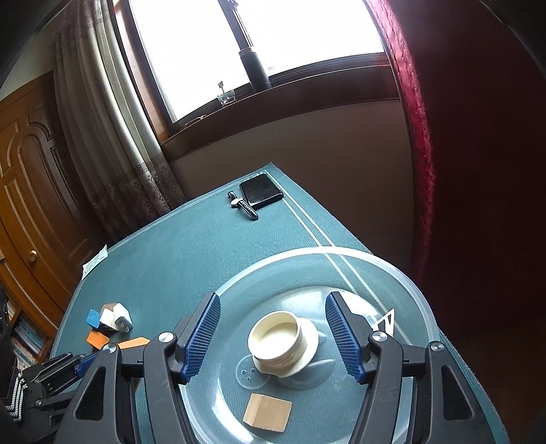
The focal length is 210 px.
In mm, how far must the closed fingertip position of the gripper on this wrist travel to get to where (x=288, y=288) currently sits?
110

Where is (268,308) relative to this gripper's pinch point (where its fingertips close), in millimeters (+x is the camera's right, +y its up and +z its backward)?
(-8, -39, -97)

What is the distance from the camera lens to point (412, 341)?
0.435 feet

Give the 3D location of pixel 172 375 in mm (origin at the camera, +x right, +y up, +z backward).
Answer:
(-38, -51, -60)

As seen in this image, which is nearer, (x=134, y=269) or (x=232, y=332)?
(x=232, y=332)

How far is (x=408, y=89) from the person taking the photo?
302 mm

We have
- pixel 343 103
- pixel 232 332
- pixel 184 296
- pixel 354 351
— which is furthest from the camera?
pixel 343 103

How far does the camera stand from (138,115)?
0.702 meters

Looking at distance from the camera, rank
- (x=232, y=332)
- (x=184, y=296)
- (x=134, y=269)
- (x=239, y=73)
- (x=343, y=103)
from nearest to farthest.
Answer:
(x=232, y=332) → (x=184, y=296) → (x=134, y=269) → (x=343, y=103) → (x=239, y=73)

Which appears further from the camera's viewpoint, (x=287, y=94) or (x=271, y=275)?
(x=287, y=94)

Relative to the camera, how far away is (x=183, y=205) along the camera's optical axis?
0.603m

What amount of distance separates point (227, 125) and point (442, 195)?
2.369 feet

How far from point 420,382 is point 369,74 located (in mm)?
691

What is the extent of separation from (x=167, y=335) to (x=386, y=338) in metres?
0.093

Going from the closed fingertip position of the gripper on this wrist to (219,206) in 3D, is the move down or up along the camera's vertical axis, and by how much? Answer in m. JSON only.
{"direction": "up", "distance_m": 0.120}

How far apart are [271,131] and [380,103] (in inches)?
14.80

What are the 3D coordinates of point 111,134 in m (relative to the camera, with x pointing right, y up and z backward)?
(-0.803, 0.524, -0.700)

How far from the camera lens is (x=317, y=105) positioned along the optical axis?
0.547 meters

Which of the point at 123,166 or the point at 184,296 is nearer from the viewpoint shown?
the point at 184,296

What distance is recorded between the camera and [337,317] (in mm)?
97

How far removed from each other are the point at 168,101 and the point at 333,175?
87.3 centimetres

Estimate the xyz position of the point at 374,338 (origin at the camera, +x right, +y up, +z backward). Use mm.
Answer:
(41, -40, -73)

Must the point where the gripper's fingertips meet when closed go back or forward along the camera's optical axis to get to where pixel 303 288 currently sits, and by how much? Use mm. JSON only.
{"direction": "forward", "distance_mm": 102}

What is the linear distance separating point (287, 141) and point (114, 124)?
2.736ft

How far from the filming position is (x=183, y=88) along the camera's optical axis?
722 millimetres

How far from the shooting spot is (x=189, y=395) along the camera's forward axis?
0.136m

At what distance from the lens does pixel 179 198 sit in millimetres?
971
